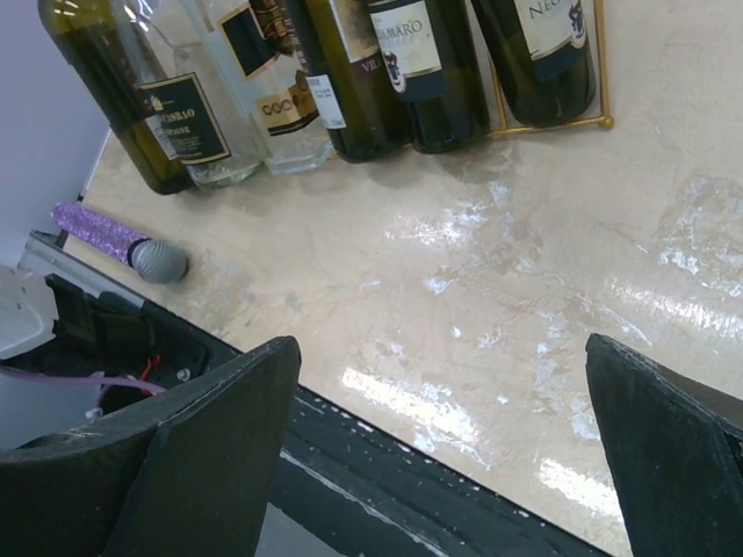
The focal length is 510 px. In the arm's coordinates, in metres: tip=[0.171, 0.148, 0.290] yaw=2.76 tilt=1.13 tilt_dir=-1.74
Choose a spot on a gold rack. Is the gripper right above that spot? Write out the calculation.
Gold rack: at (603, 118)
Where the gripper would land: (580, 405)
Error right in the image ≈ 0.039 m
Error up in the image ≈ 0.231 m
Image right, in the arm's axes = (cos(yaw), sin(yaw)) = (cos(2.76), sin(2.76)) = (-0.928, 0.372)
Image up, in the arm's axes = (-sin(yaw), cos(yaw)) = (-0.372, -0.928)
Move = error right · image right + error up · image up = 0.039 · (-0.928, 0.372) + 0.231 · (-0.372, -0.928) = (-0.122, -0.200) m
Goal = tip + move = (0.171, 0.148) + (-0.122, -0.200) = (0.049, -0.052) m
Length of the move = √((-0.122)² + (-0.200)²) = 0.234 m
Lined up (within 0.02 m)? 0.234 ≥ 0.02, so no
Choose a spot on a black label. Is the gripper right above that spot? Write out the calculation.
Black label: at (175, 95)
Where the gripper would land: (580, 405)
Error right in the image ≈ -0.320 m
Error up in the image ≈ 0.276 m
Image right, in the arm's axes = (cos(yaw), sin(yaw)) = (cos(2.76), sin(2.76)) = (-0.928, 0.372)
Image up, in the arm's axes = (-sin(yaw), cos(yaw)) = (-0.372, -0.928)
Move = error right · image right + error up · image up = -0.320 · (-0.928, 0.372) + 0.276 · (-0.372, -0.928) = (0.194, -0.375) m
Goal = tip + move = (0.171, 0.148) + (0.194, -0.375) = (0.365, -0.227) m
Length of the move = √(0.194² + (-0.375)²) = 0.422 m
Lined up (within 0.02 m)? 0.422 ≥ 0.02, so no
